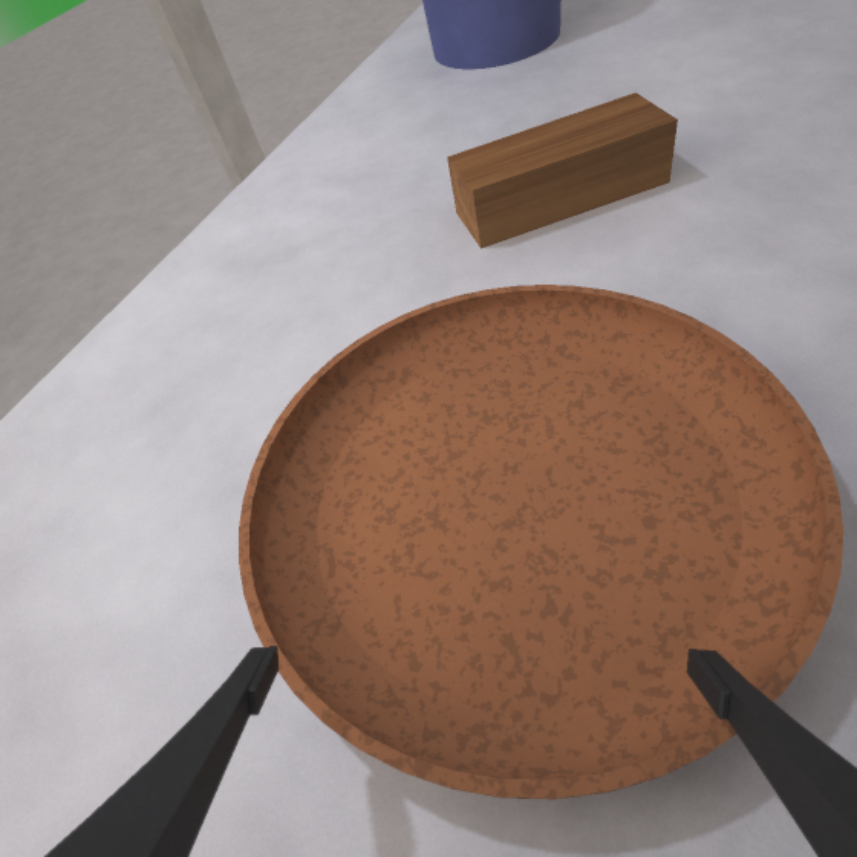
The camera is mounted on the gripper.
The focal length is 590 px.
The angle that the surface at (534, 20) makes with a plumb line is 3°.
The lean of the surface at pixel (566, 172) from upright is 0°.
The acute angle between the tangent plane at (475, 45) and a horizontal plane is 87°.
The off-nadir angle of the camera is 41°.
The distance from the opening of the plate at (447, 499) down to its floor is 1.6 cm.
